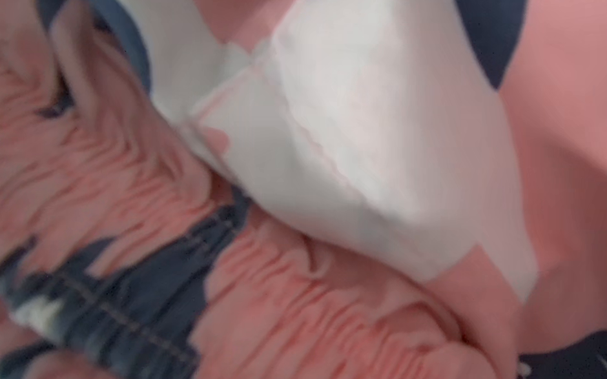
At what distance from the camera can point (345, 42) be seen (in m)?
0.066

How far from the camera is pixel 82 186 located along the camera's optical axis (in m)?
0.079

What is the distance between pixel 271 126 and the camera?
7.4cm

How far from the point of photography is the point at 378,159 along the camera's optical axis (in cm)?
6.8

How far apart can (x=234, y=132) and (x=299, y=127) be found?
0.011 metres

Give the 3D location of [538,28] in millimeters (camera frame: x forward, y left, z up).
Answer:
(55, -32, 21)

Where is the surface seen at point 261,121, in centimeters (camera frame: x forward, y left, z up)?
(7.5, 0.6, 1.0)

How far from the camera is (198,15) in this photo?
0.081m

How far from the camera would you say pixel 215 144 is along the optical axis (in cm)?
7.7

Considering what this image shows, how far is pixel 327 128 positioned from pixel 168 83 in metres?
0.029

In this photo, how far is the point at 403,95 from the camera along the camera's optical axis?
0.208ft

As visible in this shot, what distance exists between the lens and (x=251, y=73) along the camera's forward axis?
76mm

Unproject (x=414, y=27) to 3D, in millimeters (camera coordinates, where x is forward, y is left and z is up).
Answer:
(61, -16, 22)

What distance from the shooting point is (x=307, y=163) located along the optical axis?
73mm

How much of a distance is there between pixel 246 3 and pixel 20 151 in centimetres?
4.2
